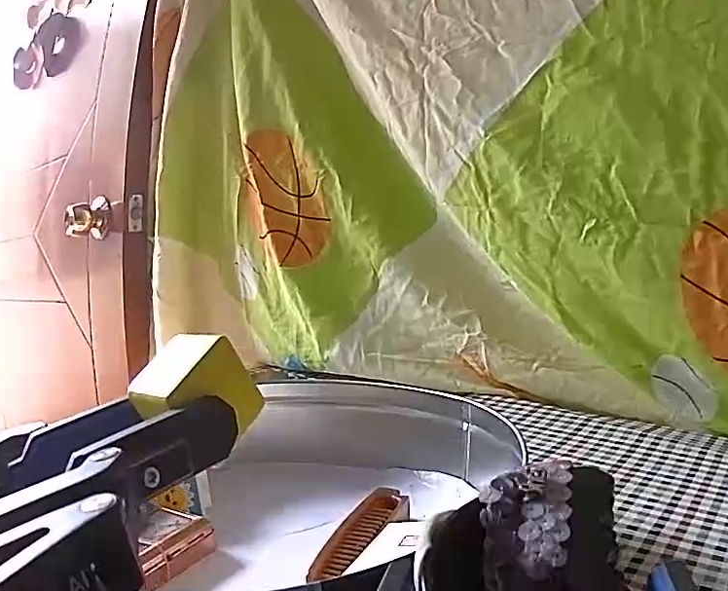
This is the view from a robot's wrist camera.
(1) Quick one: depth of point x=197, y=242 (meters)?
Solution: 0.791
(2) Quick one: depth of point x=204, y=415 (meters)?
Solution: 0.159
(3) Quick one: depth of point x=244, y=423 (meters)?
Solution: 0.177
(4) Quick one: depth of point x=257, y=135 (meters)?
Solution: 0.704
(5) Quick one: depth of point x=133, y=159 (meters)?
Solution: 0.829
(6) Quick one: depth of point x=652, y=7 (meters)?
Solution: 0.446
